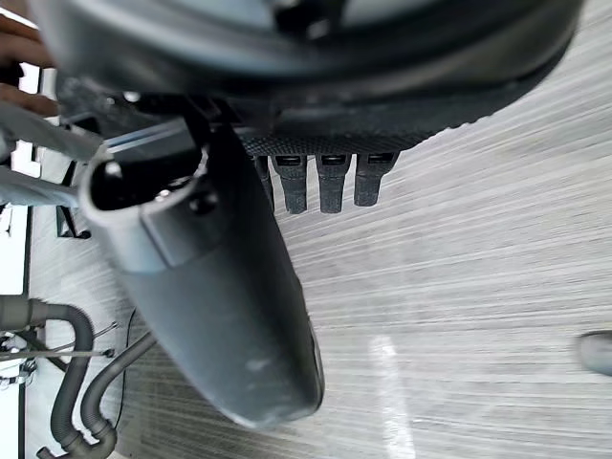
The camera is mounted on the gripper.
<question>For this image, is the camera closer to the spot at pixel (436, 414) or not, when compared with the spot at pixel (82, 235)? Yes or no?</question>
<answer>Yes.</answer>
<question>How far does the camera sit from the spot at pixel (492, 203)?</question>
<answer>56.2 centimetres.</answer>
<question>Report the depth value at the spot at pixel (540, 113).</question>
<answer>52.8 centimetres.</answer>
